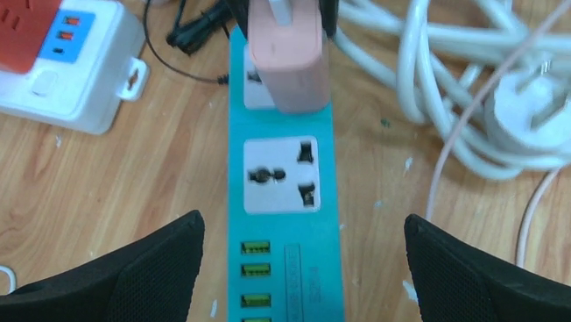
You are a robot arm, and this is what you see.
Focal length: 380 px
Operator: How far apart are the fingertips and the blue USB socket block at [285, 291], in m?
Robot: 0.033m away.
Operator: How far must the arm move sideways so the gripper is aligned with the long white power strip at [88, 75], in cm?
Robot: Something like 12.4cm to the left.
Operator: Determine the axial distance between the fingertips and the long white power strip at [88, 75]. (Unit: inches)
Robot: That'd be 3.7in.
